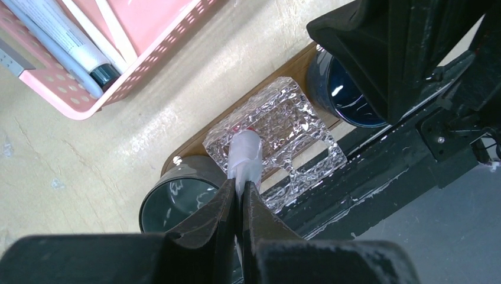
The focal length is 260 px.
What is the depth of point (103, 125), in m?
0.32
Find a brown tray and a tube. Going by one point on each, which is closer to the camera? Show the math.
Brown tray: pixel (293, 69), depth ≈ 29.9 cm
Tube: pixel (84, 55), depth ≈ 27.1 cm
Compare the depths: 27.1 < 29.9
Answer: tube
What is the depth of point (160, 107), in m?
0.32
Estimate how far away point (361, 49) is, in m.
0.13
